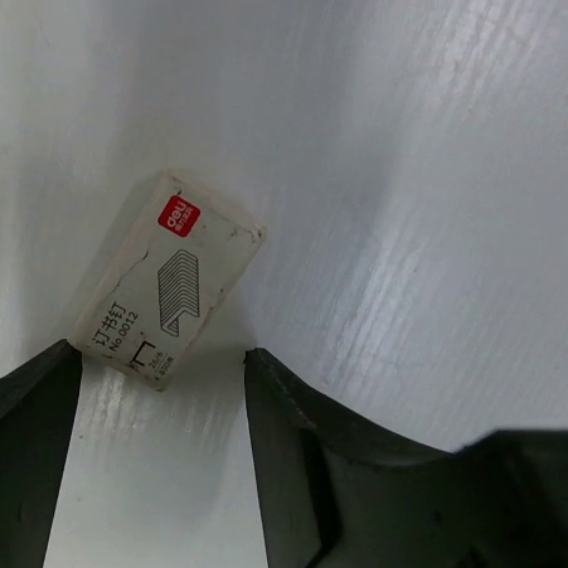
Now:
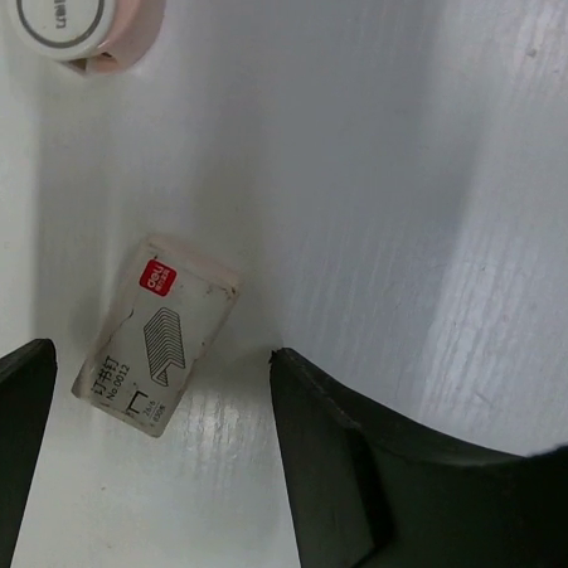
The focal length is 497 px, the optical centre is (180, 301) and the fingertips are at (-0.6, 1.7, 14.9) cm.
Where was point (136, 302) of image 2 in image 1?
[152, 243]
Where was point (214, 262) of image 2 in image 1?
[235, 204]
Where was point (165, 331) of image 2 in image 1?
[181, 276]
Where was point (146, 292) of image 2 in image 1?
[165, 232]
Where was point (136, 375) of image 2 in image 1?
[144, 324]
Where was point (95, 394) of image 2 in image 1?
[96, 345]
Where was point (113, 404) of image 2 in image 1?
[117, 356]
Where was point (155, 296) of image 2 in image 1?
[174, 237]
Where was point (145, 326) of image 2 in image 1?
[159, 270]
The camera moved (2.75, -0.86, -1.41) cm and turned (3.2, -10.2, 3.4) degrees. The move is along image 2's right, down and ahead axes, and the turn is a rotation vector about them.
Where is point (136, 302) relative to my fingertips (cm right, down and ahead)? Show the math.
Same point in image 1: (152, 243)
Lens distortion: small
Corrected for the turn = (152, 243) rotated by (-3.2, 10.2, -3.4) degrees = (238, 270)
Shift in x = 238 − 136 = 102 px
Pixels from centre = 238 − 180 = 58 px
Depth = (focal length × move right − pixels from centre × move ahead) / shift = (497 × 2.75 − 58 × (-1.41)) / 102 = (1366.75 − (-81.78)) / 102 = 1448.53 / 102 = 14.2 cm
Right of the camera = (x − centre x) × depth / focal length = (136 − 180) × 14.2 / 497 = -1.3 cm
Down from the camera = (y − centre y) × depth / focal length = (302 − 301) × 14.2 / 497 = 0.0 cm
From the fingertips = (right, down, depth) − fingertips = (-1.3, 0.0, 14.2) − (-0.6, 1.7, 14.9) = (-0.7, -1.7, -0.7) cm
If I closed now, would that point be between the fingertips? maybe
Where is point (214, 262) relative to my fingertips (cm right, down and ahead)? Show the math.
Same point in image 1: (235, 204)
Lens distortion: small
Corrected for the turn = (235, 204) rotated by (-3.2, 10.2, -3.4) degrees = (321, 224)
Shift in x = 321 − 214 = 107 px
Pixels from centre = 321 − 180 = 141 px
Depth = (focal length × move right − pixels from centre × move ahead) / shift = (497 × 2.75 − 141 × (-1.41)) / 107 = (1366.75 − (-198.81)) / 107 = 1565.56 / 107 = 14.6 cm
Right of the camera = (x − centre x) × depth / focal length = (214 − 180) × 14.6 / 497 = 1.0 cm
Down from the camera = (y − centre y) × depth / focal length = (262 − 301) × 14.6 / 497 = -1.1 cm
From the fingertips = (right, down, depth) − fingertips = (1.0, -1.1, 14.6) − (-0.6, 1.7, 14.9) = (1.6, -2.8, -0.3) cm
If I closed now, would that point be between the fingertips? no
